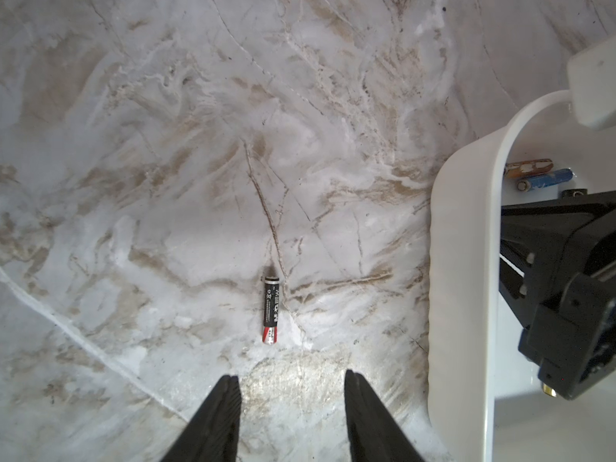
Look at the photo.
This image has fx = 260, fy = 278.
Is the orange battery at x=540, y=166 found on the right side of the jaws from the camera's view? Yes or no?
yes

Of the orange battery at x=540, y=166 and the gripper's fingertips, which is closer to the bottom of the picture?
The gripper's fingertips are nearer the bottom of the picture than the orange battery at x=540, y=166.

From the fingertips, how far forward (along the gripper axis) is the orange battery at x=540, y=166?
0.142 metres ahead.

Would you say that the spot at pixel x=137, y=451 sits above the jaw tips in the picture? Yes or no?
No.

